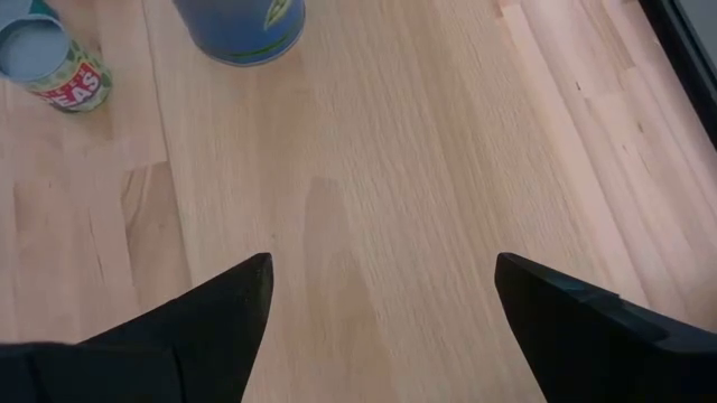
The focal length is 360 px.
1. what's the forward distance to the can near (46, 62) from the fingertips along the tool axis
(in metres)
0.226
2. Gripper frame: the can near (46, 62)'s up/down offset from the tool axis (metres)?
up by 0.062
3. Is the can near (46, 62) left or right of the gripper, and by how much (metres)?
left by 0.268
